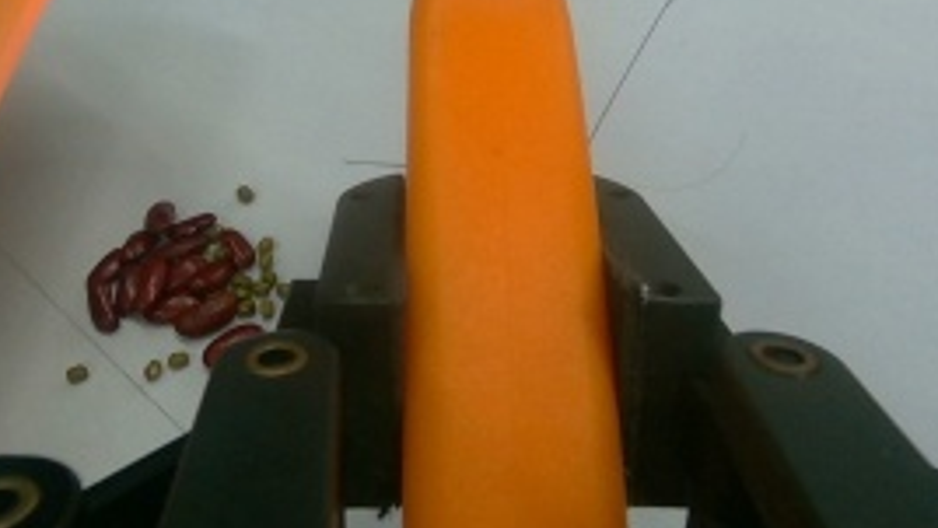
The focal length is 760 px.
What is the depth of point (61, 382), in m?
0.199
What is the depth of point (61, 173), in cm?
24.2
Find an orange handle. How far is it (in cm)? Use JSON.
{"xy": [516, 519], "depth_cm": 7.1}
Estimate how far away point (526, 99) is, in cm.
10.0
